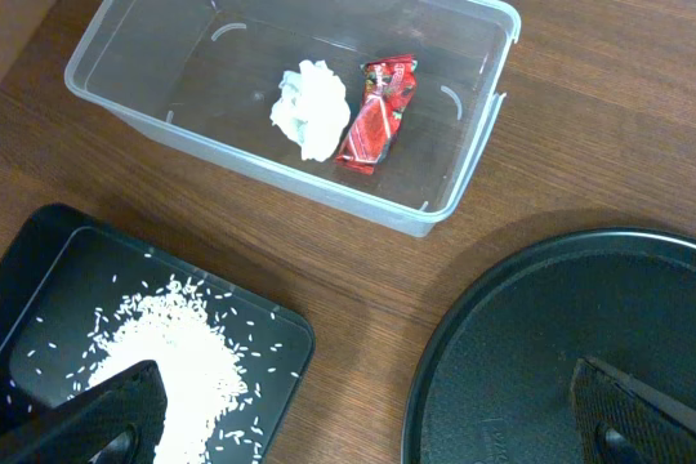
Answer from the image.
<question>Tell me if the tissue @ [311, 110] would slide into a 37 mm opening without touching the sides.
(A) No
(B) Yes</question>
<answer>A</answer>
